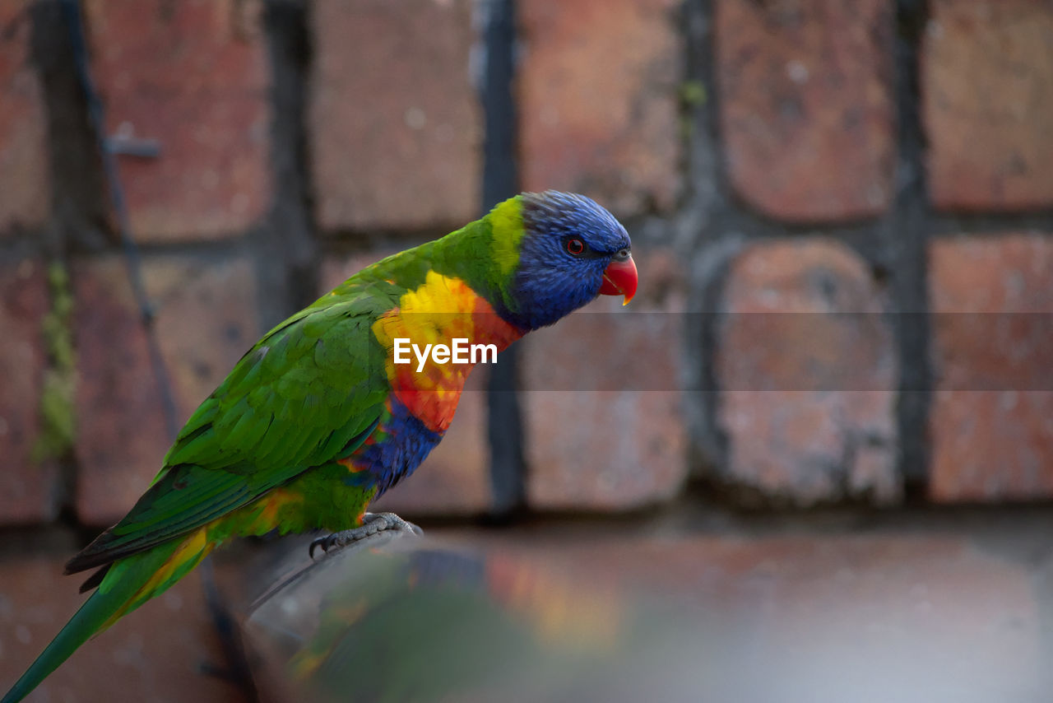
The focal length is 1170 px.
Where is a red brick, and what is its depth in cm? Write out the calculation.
Position in the image: (128, 372)
Edge pixels: (80, 518), (196, 260)
Span in pixels = √((196 - 80)² + (518 - 260)²) = 283 px
Actual span ≈ 12.0 cm
Depth = focal length × actual span / span in pixels = 1170 × 12.0 / 283 = 49.6 cm
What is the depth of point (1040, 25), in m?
0.490
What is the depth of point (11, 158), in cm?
48.9
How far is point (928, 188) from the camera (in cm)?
49.2
